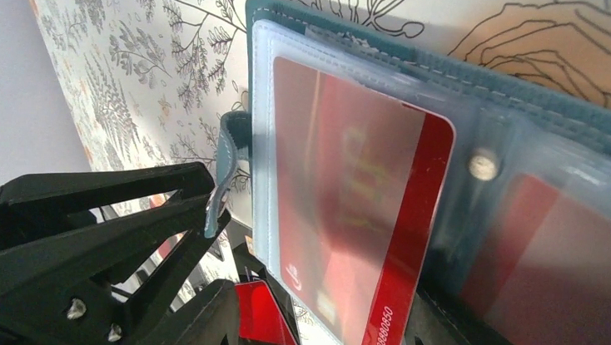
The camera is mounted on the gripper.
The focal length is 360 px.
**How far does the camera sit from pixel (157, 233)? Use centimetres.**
14.0 cm.

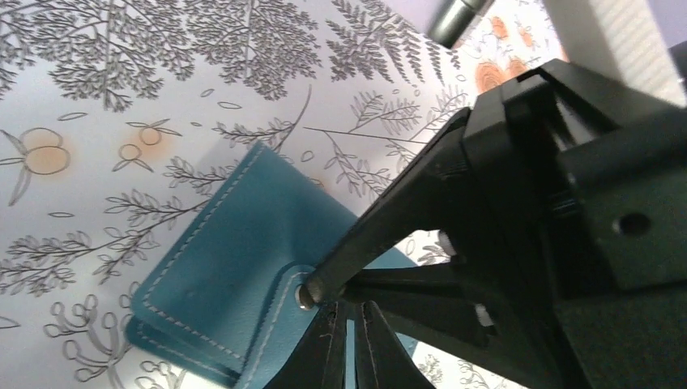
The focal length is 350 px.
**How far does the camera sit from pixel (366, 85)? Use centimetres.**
18.5 cm.

